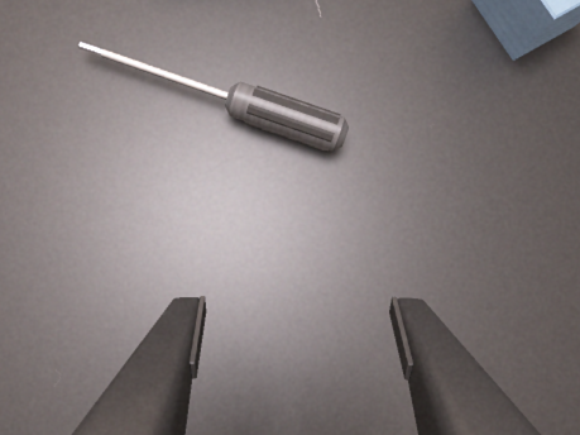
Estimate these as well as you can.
[request] What distance separates the spot at pixel column 193, row 428 from the camera in metres?
[reply] Its depth is about 0.212 m.
[request] How far does the screwdriver at column 260, row 108 lie from the point of view of this shot in metres?
[reply] The depth is 0.224 m.
[request] Could you work out the distance between the spot at pixel column 14, row 220 and the screwdriver at column 260, row 108 in metres?
[reply] roughly 0.111 m
[request] What's the depth of the spot at pixel column 451, row 229 in this frame in metres?
[reply] 0.236 m or so.
[request] What depth would a depth sensor at the camera report for the spot at pixel column 578, row 3 in metres?
[reply] 0.222 m from the camera.
